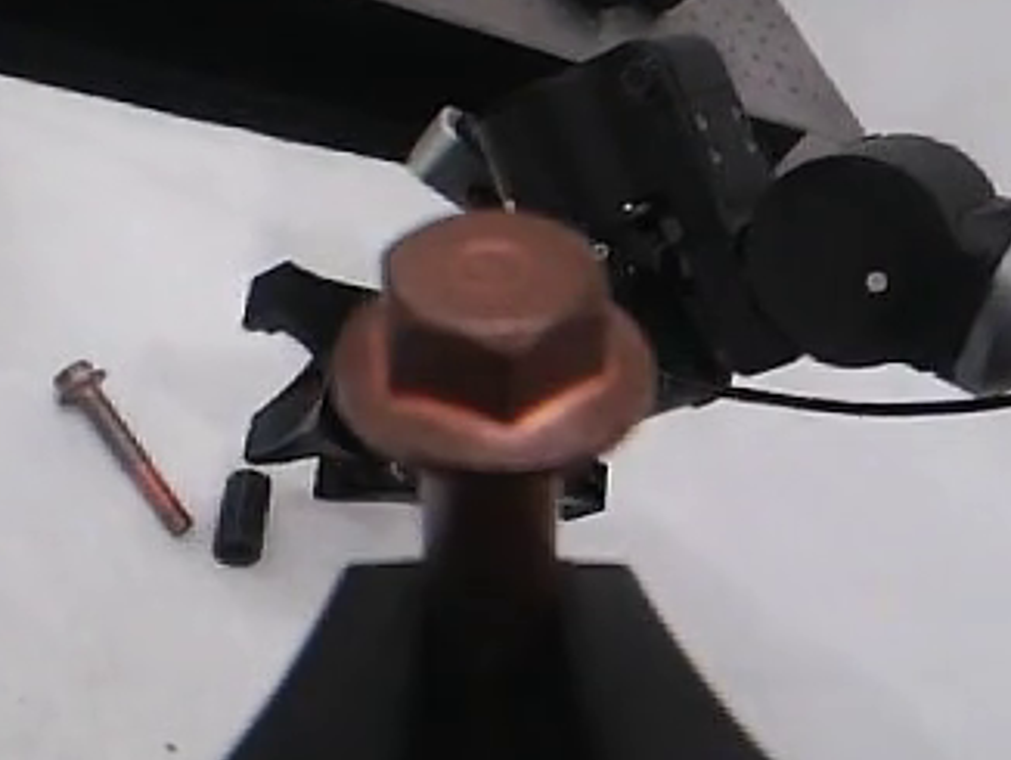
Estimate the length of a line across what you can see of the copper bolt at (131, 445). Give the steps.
Actual size ≈ 7.1 cm
Edges: (66, 367), (190, 517)
Size in pixels = √((190 - 66)² + (517 - 367)²) = 195 px
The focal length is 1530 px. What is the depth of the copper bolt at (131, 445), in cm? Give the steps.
Depth = focal length · actual size / size in pixels = 1530 · 7.1 / 195 = 55.7 cm
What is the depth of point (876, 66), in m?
1.057
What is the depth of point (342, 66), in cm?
80.8
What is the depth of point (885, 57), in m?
1.053
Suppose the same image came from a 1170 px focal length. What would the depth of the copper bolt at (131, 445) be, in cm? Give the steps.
Depth = focal length · actual size / size in pixels = 1170 · 7.1 / 195 = 42.6 cm
